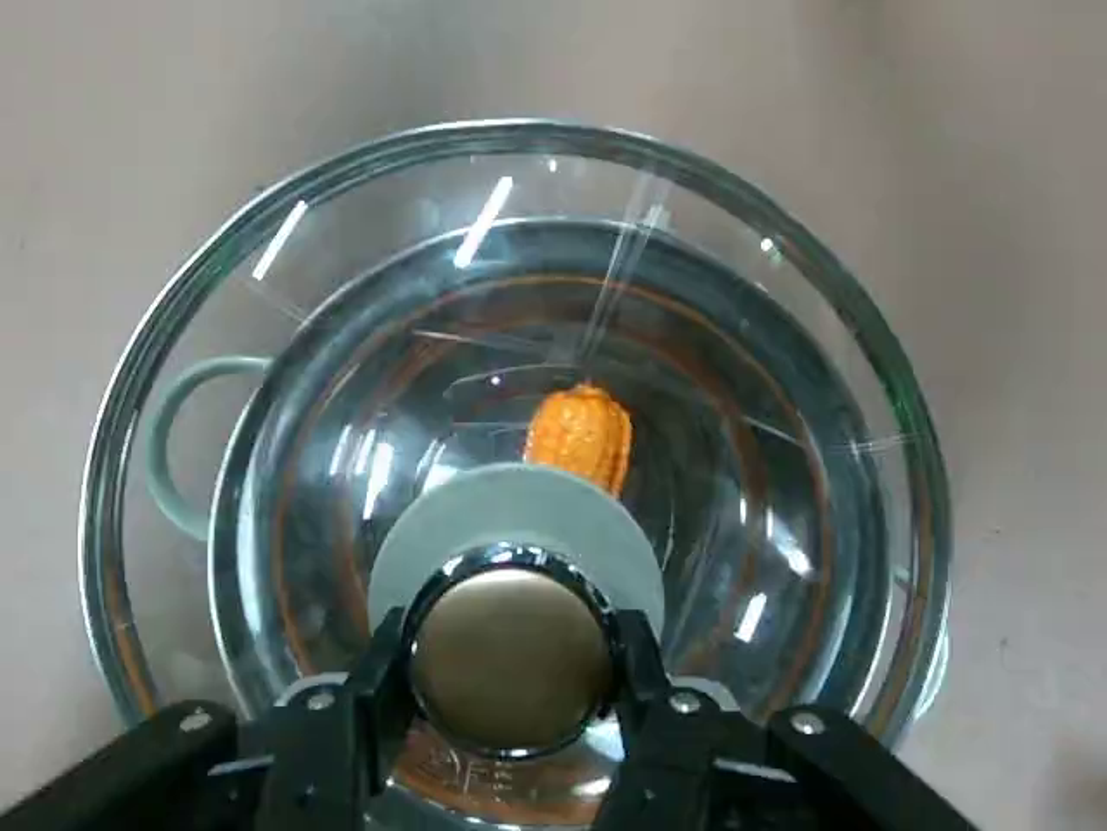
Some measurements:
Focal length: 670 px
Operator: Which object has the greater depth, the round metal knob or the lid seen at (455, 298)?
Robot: the lid
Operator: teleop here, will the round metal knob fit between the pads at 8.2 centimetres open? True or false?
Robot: true
